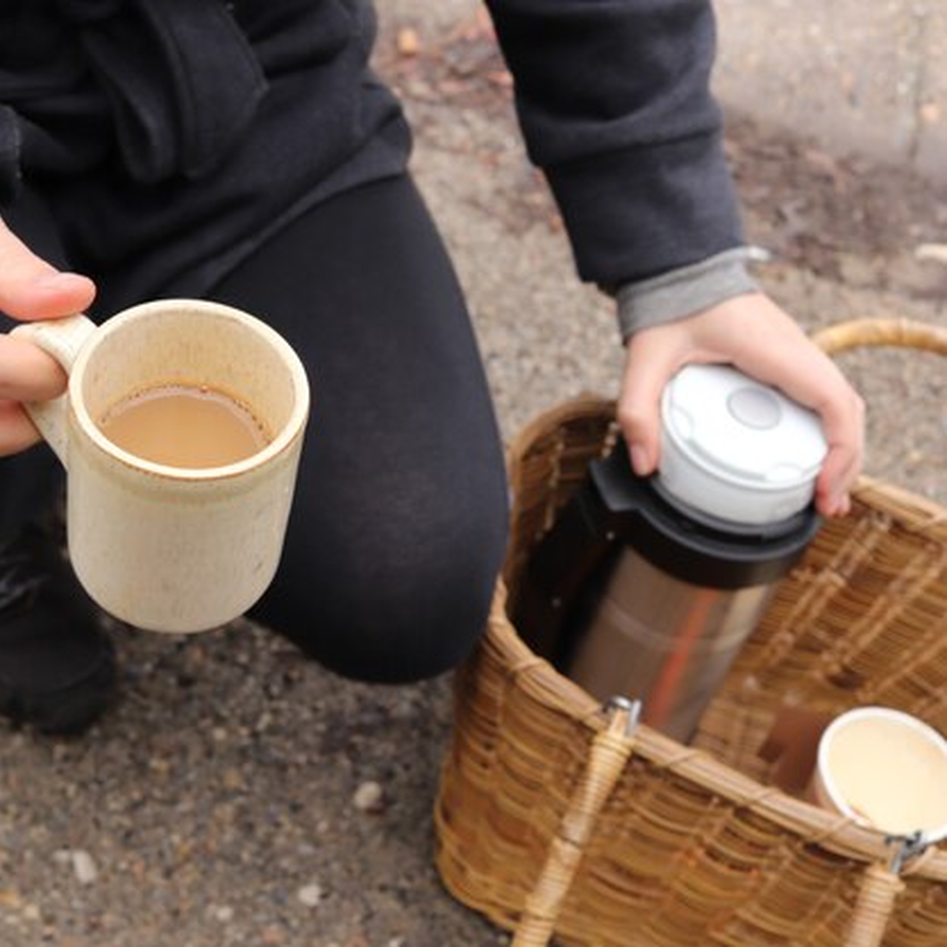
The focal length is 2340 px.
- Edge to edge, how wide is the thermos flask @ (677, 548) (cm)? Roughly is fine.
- 11 cm or so.
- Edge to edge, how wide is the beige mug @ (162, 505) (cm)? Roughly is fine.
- 9 cm or so.
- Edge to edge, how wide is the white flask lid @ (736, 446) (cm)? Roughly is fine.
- 9 cm or so.
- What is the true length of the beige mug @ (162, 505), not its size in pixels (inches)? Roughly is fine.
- Maybe 5 in.
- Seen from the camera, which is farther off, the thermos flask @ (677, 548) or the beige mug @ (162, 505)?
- The thermos flask sits farther back.
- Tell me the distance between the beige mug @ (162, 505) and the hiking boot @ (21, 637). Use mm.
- roughly 432 mm
